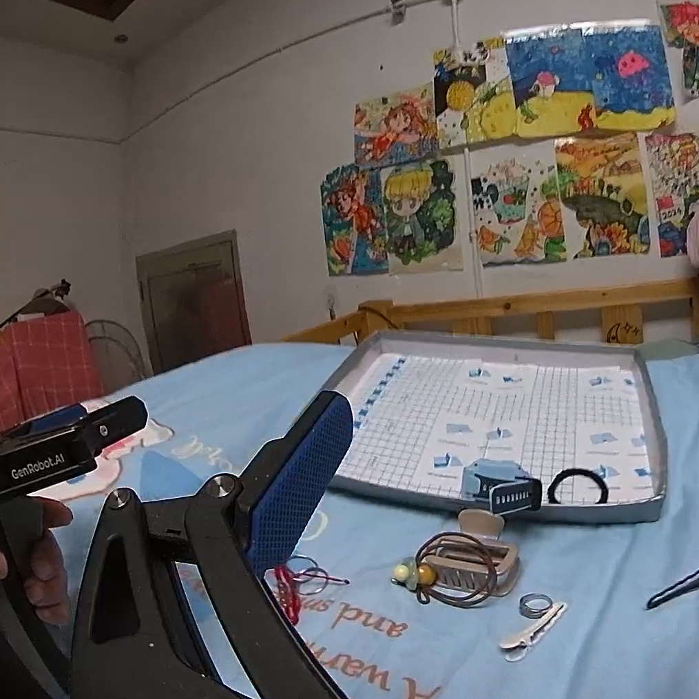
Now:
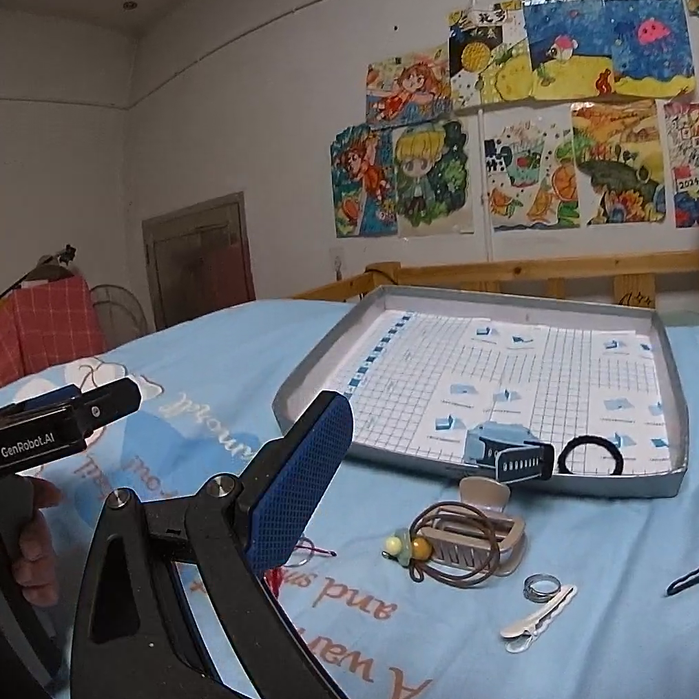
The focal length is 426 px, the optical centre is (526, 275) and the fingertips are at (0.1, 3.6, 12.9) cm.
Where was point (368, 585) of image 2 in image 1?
[381, 608]
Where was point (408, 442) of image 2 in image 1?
[409, 479]
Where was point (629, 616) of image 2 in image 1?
[614, 627]
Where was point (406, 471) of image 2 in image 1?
[409, 506]
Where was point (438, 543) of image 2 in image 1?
[441, 569]
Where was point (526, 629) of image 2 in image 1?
[522, 640]
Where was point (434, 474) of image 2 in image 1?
[435, 508]
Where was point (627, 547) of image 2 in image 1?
[612, 567]
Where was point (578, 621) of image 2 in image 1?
[568, 633]
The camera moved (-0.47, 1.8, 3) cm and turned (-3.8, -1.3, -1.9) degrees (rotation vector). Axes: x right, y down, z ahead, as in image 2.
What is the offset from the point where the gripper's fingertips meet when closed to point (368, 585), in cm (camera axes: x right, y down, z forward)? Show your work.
Same point in image 1: (381, 608)
Lens distortion: too large to triangulate
Depth ≈ 18.6 cm
Right of the camera ≈ -9.2 cm
Down from the camera ≈ 18.1 cm
Offset = (right, down, depth) − fingertips = (-9.2, 18.1, 18.6) − (0.1, 3.6, 12.9) = (-9.3, 14.5, 5.7) cm
If I closed now, would that point be between the fingertips? no
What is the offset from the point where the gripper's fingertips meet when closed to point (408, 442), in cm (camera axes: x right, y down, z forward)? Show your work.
Same point in image 1: (409, 479)
Lens distortion: too large to triangulate
Depth ≈ 33.5 cm
Right of the camera ≈ -10.1 cm
Down from the camera ≈ 14.3 cm
Offset = (right, down, depth) − fingertips = (-10.1, 14.3, 33.5) − (0.1, 3.6, 12.9) = (-10.2, 10.7, 20.6) cm
If I closed now, would that point be between the fingertips? no
